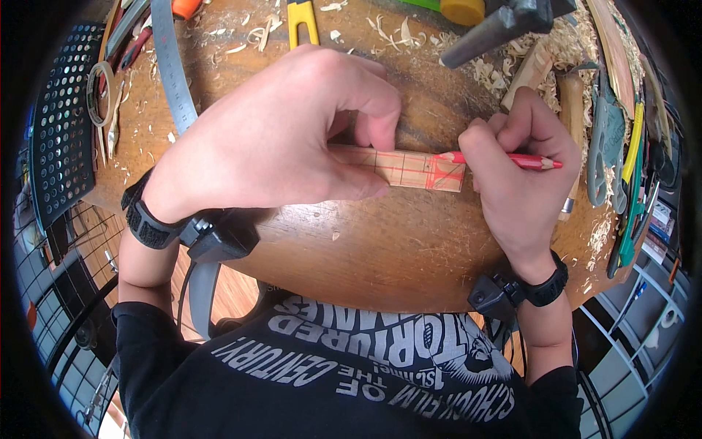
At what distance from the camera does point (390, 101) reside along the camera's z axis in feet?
0.311

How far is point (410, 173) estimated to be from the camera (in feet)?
0.467

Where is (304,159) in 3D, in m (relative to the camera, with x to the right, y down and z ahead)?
(-0.021, -0.026, 0.090)

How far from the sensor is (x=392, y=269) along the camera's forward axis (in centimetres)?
18.9

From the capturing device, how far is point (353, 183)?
0.118 metres

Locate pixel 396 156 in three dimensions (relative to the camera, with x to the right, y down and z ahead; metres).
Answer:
(0.026, -0.041, 0.138)

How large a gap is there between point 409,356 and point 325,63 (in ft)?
0.807

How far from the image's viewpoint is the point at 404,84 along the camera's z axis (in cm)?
12.8

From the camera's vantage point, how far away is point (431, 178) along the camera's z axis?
144 mm

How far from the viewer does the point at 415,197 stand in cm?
16.2

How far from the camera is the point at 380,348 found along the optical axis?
8.38 inches

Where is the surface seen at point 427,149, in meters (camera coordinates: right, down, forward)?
(0.050, -0.050, 0.147)

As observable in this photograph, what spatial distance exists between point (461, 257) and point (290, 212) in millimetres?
151

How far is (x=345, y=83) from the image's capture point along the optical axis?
0.239ft

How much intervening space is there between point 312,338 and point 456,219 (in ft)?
0.556
